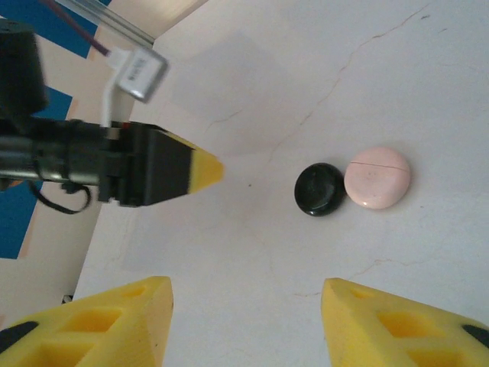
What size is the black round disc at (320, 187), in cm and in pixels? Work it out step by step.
Physical size ≈ 4.7 cm
Edge pixels: (301, 208), (338, 170)
Size in the image = sqrt((338 - 301)^2 + (208 - 170)^2) = 53 px
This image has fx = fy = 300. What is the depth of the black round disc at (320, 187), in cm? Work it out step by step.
Depth = focal length * physical size / size in the image = 300 * 4.7 / 53 = 26.6 cm
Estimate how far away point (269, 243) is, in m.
0.313
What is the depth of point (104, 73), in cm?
80.7
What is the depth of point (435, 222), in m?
0.208
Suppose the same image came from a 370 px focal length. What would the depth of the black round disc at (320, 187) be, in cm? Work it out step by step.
Depth = focal length * physical size / size in the image = 370 * 4.7 / 53 = 32.8 cm
